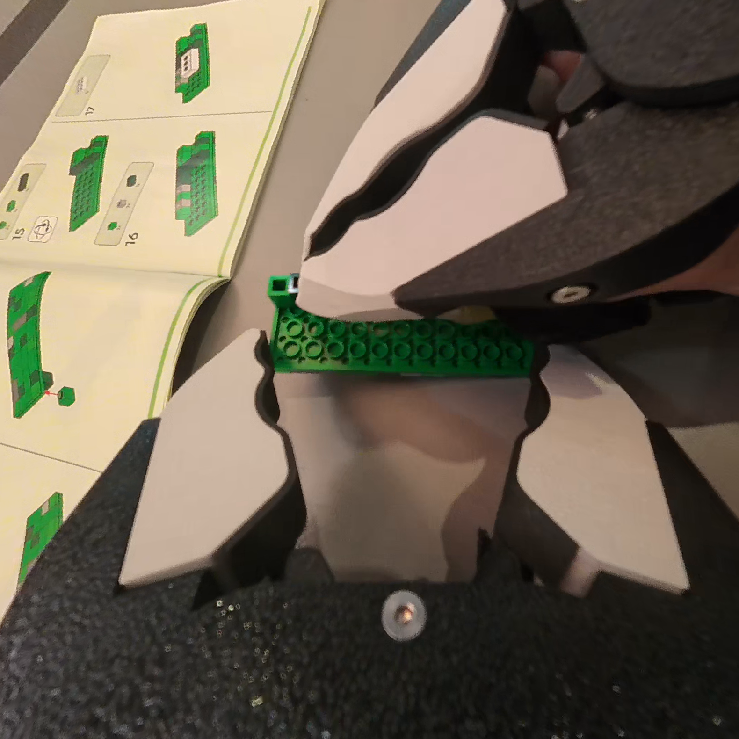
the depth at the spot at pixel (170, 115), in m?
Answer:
0.232 m.
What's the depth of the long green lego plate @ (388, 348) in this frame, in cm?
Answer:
13.7 cm.
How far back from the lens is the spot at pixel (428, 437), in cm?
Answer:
14.0 cm.
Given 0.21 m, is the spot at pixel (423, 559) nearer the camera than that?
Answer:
Yes.
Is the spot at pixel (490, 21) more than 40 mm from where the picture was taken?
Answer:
Yes.
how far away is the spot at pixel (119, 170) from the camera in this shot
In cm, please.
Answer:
22.7 cm.
